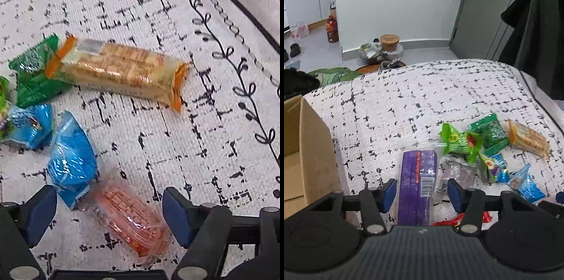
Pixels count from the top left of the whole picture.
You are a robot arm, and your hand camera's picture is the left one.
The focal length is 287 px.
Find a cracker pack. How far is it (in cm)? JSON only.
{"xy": [123, 71], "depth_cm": 20.3}
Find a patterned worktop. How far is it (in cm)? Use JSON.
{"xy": [216, 119], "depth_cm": 19.6}
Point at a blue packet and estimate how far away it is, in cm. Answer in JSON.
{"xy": [72, 159], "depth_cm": 18.3}
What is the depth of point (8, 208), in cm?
9.2
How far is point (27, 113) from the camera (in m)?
0.217
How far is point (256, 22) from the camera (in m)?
0.228
